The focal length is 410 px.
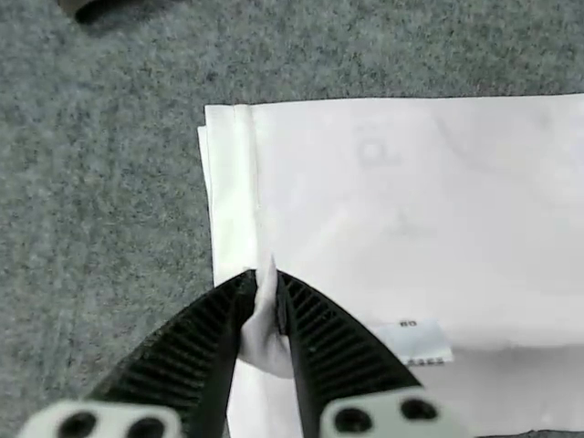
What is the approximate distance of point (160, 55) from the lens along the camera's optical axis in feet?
0.586

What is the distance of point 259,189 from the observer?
0.569 ft

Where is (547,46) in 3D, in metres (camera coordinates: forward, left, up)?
(0.190, -0.122, 0.076)

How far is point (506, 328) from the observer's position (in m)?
0.167

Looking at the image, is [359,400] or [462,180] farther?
[462,180]

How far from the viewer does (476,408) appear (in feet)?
0.535

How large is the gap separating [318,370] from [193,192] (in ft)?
0.365

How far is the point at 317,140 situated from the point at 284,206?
0.103 ft

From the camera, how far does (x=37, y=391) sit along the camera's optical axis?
7.18 inches

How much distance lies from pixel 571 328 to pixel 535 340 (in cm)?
1.6

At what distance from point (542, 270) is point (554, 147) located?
0.177 feet

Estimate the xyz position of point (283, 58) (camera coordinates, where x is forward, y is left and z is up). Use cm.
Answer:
(18.1, -0.1, 6.8)

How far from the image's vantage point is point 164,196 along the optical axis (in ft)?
0.591

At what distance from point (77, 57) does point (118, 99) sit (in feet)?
0.082

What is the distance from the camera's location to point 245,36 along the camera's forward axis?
0.592ft

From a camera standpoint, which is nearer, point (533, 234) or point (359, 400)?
point (359, 400)

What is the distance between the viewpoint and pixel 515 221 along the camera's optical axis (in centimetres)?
17.6

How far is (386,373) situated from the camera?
85 mm

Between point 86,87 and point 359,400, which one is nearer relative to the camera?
point 359,400

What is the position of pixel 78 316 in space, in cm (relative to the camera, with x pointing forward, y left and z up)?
(18.1, 8.8, -4.4)

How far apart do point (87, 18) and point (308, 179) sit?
116mm
